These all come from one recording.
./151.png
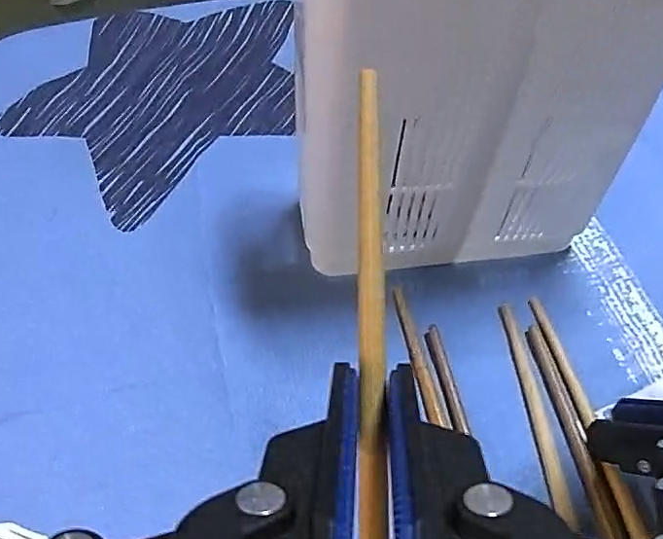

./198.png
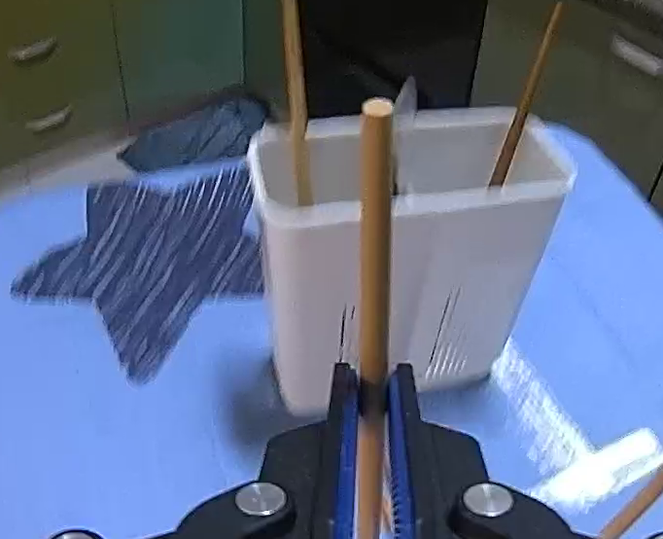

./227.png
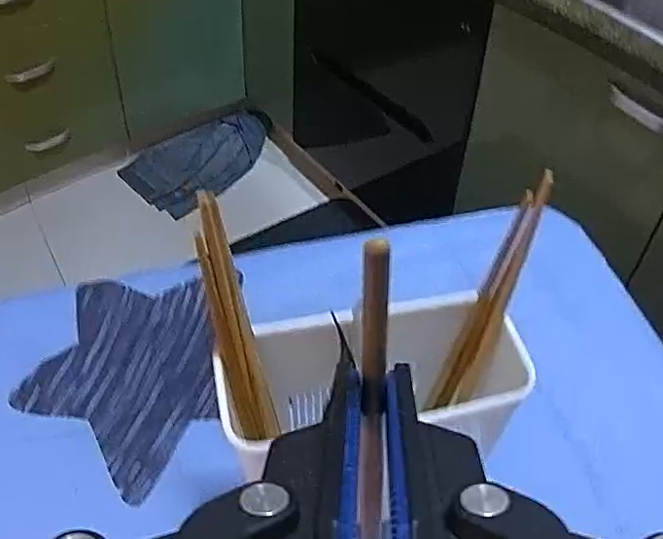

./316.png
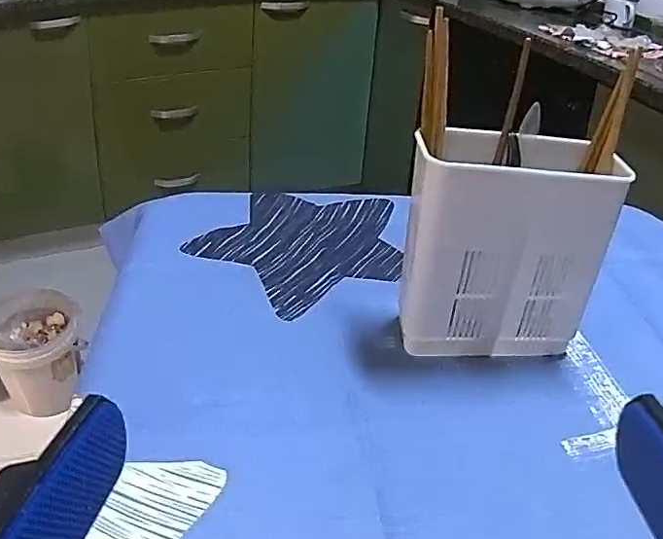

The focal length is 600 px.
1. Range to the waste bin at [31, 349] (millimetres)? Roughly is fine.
around 1175 millimeters
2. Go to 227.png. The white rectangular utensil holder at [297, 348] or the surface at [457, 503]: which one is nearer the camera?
the surface at [457, 503]
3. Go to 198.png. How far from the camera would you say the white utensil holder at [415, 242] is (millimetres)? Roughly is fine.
around 260 millimeters
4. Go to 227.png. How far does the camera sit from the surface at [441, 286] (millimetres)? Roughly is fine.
around 524 millimeters
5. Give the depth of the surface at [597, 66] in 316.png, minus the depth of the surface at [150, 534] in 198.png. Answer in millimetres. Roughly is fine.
734 millimeters
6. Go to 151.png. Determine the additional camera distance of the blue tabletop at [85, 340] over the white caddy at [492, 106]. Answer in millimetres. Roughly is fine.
around 56 millimeters
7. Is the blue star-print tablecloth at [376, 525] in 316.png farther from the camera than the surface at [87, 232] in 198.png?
no
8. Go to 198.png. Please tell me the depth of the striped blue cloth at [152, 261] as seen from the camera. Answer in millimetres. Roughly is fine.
around 438 millimeters
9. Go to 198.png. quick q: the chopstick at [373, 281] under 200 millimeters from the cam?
yes
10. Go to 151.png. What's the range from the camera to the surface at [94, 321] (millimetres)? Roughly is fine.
around 259 millimeters
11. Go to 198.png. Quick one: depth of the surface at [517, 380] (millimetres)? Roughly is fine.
around 373 millimeters
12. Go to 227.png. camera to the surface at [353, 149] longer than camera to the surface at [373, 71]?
yes
